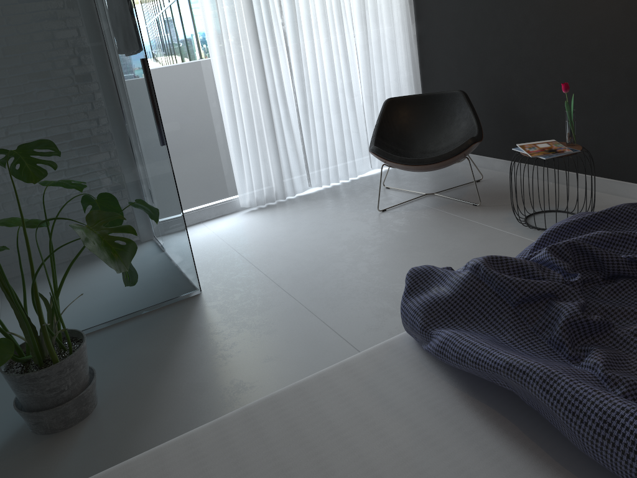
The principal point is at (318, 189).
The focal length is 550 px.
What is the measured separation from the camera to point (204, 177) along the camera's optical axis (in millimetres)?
4211

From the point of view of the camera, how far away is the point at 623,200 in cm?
336

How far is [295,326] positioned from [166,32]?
2408 mm

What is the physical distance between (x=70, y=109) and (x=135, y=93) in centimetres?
31

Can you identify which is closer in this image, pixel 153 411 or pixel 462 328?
pixel 462 328

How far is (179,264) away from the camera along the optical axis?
2931 millimetres

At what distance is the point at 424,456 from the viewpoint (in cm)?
111

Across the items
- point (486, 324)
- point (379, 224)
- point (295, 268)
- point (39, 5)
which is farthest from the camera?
point (379, 224)

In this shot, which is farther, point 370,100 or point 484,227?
point 370,100

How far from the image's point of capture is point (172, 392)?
7.16 ft

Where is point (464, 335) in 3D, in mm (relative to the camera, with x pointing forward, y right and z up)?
(1248, 333, -331)

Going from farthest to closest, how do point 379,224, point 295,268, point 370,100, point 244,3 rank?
point 370,100 → point 244,3 → point 379,224 → point 295,268

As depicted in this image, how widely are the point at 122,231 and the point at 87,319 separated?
1.19 meters

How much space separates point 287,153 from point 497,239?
74.0 inches

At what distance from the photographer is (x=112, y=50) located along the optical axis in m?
2.58

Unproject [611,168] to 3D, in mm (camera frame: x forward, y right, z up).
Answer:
(3442, 1833, 131)

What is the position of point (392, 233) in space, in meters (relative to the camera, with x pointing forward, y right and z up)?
(3.42, 0.46, -0.27)

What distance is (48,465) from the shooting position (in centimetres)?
189

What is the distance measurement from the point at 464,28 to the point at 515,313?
3352 mm

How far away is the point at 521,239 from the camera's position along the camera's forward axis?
3043mm

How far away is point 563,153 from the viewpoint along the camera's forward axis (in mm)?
2956

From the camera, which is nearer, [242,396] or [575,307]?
[575,307]

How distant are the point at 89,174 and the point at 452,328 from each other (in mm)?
1966
